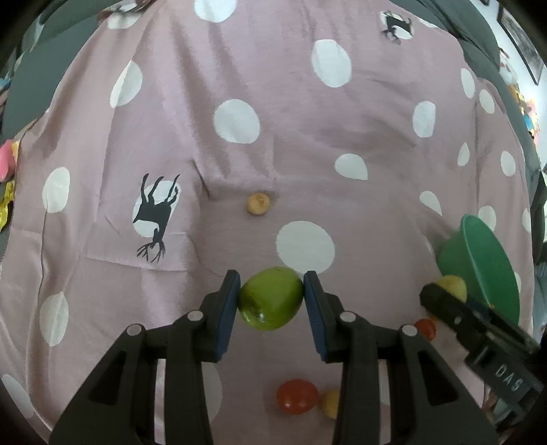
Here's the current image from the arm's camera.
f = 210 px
Q1. How far apart, point to point, are the spotty pink cloth located at column 291, row 144 and the black deer located at column 156, row 214? Use centimeters. No need to be exact.
A1. 21 cm

Q2. Checking: how far is the spotty pink cloth located at column 291, row 144 from my camera right now? Use centimeters. No need to be exact.
A2. 29 cm

Q3. how much deeper in the frame is the big pink cloth located at column 274, row 137 than the red tomato located at column 296, row 396
Use centimeters. No need to be exact.
A3. 16 cm

